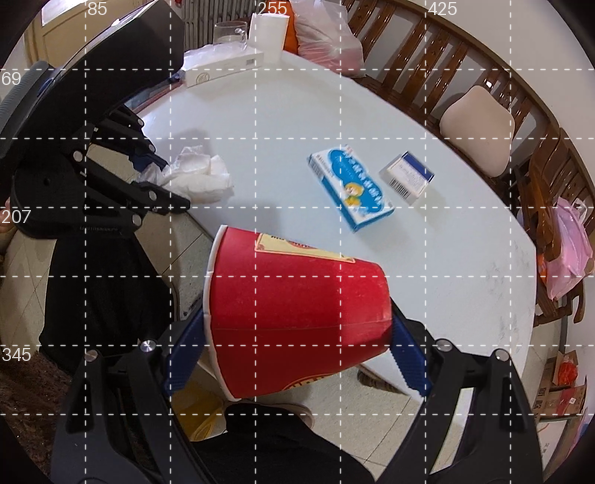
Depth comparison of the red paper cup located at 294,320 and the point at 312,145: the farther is the point at 312,145.
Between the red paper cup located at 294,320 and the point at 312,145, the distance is 273 millimeters.
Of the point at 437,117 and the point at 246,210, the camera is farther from the point at 437,117.
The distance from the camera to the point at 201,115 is 299 millimeters.
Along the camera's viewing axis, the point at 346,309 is 94 millimeters out.
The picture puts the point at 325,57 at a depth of 726 millimeters.
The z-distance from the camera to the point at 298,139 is 306 millimeters.
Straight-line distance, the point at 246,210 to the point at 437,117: 1243 millimeters.
